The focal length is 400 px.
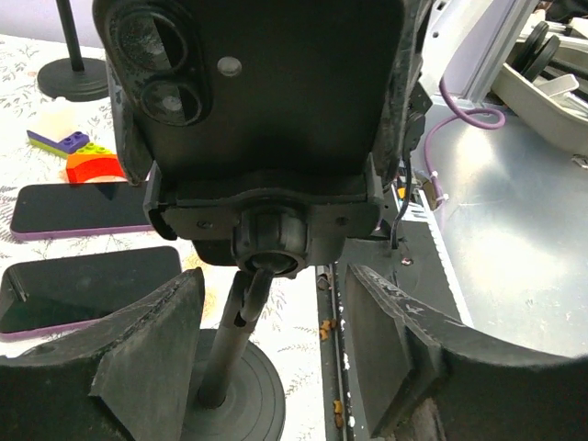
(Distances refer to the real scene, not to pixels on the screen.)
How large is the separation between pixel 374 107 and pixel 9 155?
485 millimetres

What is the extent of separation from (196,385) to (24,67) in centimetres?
57.0

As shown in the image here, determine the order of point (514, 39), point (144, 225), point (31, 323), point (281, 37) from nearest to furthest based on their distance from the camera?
point (281, 37) → point (31, 323) → point (144, 225) → point (514, 39)

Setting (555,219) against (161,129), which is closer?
(161,129)

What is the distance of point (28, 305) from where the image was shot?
30.7cm

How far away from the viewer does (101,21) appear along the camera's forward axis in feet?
0.279

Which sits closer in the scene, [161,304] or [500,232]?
[161,304]

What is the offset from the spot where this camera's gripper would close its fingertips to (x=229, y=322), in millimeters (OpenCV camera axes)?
(-23, 27, 36)

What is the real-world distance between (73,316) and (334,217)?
273 mm

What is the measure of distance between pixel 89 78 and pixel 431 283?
0.536 metres

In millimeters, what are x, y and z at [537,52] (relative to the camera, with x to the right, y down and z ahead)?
(477, -328, 787)

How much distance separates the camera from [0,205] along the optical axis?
0.387 meters

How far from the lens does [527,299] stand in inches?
16.36

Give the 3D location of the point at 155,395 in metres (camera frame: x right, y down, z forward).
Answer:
(-0.033, 0.041, 0.091)

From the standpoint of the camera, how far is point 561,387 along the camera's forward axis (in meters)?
0.042

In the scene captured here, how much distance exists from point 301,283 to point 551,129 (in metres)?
0.523

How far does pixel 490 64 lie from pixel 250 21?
0.737m

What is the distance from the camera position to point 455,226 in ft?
1.568

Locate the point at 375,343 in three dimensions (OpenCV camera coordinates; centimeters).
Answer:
(2.1, 3.2, 10.4)

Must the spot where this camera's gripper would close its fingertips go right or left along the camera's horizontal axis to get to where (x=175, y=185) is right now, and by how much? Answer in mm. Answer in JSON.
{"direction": "left", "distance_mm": 32}

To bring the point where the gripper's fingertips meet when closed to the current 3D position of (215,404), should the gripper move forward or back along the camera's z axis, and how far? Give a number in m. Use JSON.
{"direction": "forward", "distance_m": 0.128}

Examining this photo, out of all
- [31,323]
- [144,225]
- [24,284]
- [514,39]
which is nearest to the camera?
[31,323]

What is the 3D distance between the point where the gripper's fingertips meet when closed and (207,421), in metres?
0.185

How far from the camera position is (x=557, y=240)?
1.619 feet

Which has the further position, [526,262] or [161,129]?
[526,262]

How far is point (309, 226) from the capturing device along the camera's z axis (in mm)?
134

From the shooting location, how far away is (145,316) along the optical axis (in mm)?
91
